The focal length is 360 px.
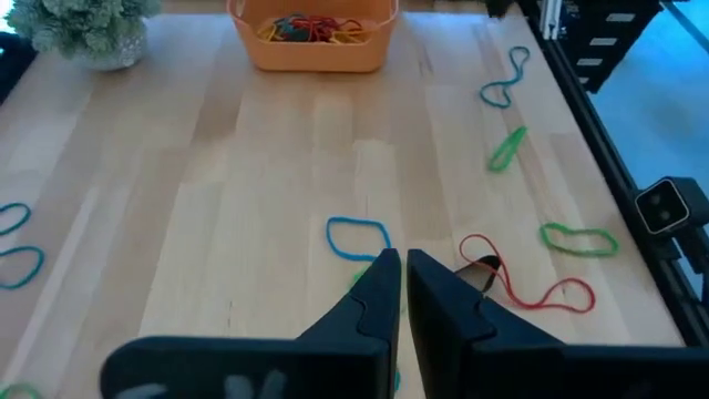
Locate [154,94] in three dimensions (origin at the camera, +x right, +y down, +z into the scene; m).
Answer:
(-0.257, -0.137, 0.450)

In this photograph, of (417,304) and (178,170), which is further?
(178,170)

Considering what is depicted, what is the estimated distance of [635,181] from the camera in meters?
0.393

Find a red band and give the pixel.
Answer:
(530,306)

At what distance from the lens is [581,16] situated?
0.611 meters

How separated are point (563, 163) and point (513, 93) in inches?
4.70

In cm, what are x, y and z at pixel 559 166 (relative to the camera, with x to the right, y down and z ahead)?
(23.1, -4.2, 40.8)

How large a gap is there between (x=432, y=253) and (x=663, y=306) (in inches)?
8.41

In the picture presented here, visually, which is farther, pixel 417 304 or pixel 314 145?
pixel 314 145

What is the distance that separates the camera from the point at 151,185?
37.8 centimetres

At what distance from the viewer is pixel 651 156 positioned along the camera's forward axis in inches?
58.83

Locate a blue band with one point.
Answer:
(357,235)

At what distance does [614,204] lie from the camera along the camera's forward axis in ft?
1.257

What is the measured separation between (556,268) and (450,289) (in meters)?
0.317

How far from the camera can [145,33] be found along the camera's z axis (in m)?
0.459

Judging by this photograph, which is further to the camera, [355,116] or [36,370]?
[355,116]

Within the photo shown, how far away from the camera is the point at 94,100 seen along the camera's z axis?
1.450 feet

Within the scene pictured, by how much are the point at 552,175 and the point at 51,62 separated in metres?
0.653

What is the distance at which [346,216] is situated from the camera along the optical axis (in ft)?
1.195
